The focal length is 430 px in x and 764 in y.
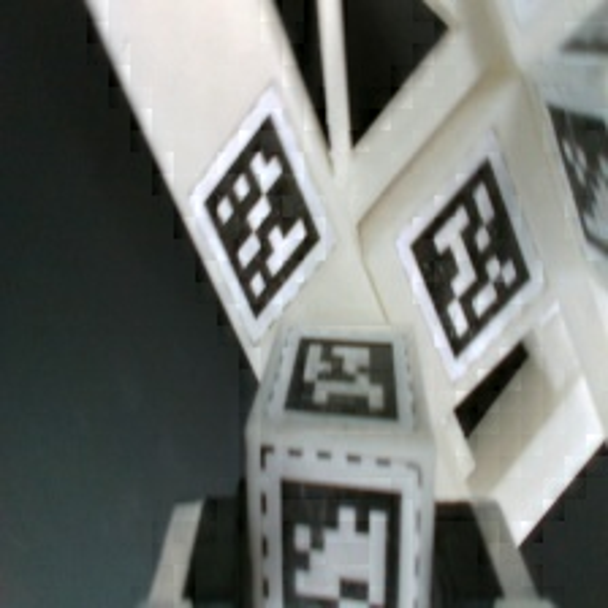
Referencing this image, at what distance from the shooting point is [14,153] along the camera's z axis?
201 millimetres

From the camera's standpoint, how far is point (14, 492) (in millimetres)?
236

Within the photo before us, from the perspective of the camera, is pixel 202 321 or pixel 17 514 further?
pixel 17 514

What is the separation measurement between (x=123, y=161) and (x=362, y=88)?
111mm

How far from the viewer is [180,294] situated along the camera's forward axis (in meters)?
0.210

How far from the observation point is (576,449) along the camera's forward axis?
178mm

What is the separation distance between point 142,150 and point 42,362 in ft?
0.281

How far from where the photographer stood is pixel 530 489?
18.2 cm

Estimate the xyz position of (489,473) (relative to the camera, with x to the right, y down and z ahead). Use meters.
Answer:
(0.079, 0.042, 0.186)

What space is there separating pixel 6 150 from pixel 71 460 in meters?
0.094

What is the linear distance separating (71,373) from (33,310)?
0.98 inches

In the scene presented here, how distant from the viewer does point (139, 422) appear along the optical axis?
0.224 m

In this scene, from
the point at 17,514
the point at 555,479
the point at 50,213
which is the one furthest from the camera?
the point at 17,514

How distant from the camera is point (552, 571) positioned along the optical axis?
22.2cm

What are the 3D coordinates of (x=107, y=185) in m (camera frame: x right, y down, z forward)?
(-0.094, -0.030, 0.202)

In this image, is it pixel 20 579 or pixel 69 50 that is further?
pixel 20 579

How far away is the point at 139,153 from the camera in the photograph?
0.199m
